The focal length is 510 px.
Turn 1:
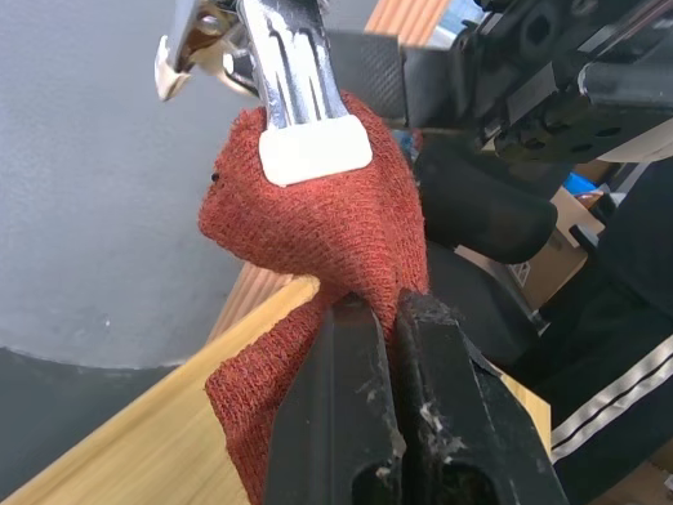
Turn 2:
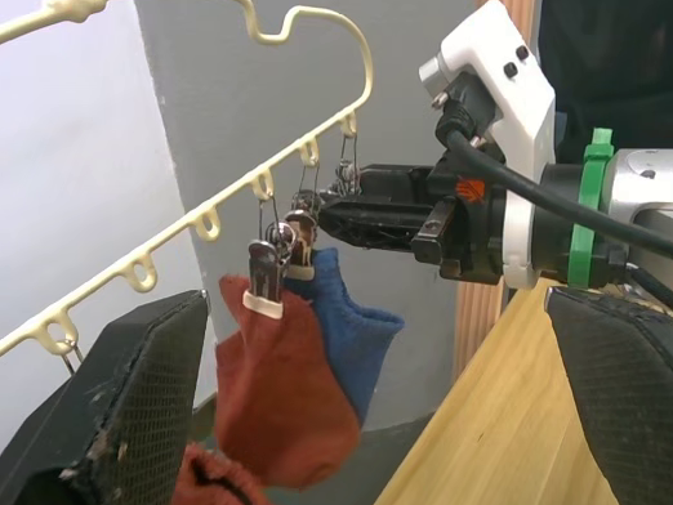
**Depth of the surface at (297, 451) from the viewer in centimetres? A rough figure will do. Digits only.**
28

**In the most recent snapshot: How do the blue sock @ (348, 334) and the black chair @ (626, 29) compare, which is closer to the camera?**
blue sock

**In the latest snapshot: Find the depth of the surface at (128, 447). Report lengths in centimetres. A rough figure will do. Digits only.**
7

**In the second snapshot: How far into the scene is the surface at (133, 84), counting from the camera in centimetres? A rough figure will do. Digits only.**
88

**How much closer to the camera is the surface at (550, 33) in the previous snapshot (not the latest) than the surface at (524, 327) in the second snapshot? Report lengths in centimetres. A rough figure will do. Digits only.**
40

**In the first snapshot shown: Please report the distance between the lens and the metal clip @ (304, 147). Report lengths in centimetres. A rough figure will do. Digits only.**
9

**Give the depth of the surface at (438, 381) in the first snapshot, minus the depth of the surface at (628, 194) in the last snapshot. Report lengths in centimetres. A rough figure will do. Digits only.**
-11

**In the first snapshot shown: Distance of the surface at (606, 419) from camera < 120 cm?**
yes

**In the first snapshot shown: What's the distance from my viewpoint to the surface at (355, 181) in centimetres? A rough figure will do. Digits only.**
9

